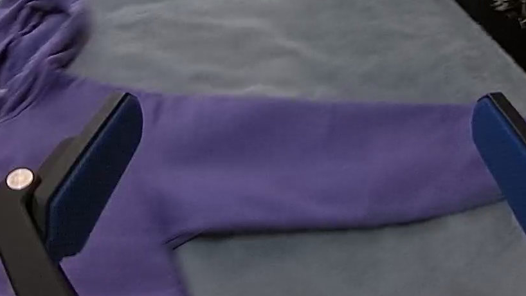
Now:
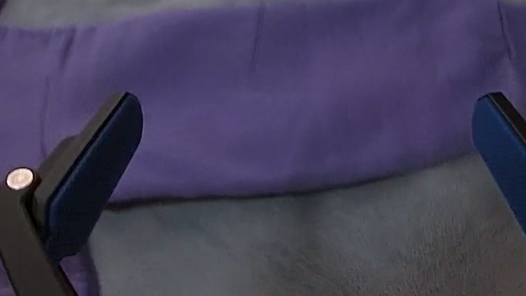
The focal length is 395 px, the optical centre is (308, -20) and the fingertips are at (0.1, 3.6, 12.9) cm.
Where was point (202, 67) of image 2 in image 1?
[287, 140]
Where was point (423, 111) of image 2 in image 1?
[451, 179]
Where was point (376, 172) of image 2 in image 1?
[421, 215]
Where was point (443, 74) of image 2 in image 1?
[464, 159]
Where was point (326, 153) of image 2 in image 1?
[386, 202]
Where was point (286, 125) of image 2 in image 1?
[356, 184]
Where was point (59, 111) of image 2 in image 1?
[151, 161]
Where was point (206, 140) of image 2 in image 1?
[295, 190]
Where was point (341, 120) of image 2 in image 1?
[396, 182]
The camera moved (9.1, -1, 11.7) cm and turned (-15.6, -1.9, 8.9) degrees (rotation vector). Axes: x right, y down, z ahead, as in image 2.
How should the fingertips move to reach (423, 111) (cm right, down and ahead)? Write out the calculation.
Same point in image 1: (451, 179)
Lens distortion: too large to triangulate
Depth ≈ 22.8 cm
Right of the camera ≈ 7.2 cm
Down from the camera ≈ 8.2 cm
Offset = (right, down, depth) − fingertips = (7.2, 8.2, 22.8) − (0.1, 3.6, 12.9) = (7.1, 4.6, 9.9) cm
Would closing now pinch that exact spot? no
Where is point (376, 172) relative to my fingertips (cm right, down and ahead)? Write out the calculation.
Same point in image 1: (421, 215)
Lens distortion: too large to triangulate
Depth ≈ 20.9 cm
Right of the camera ≈ 4.0 cm
Down from the camera ≈ 11.2 cm
Offset = (right, down, depth) − fingertips = (4.0, 11.2, 20.9) − (0.1, 3.6, 12.9) = (3.9, 7.6, 8.0) cm
Would closing now pinch that exact spot? no
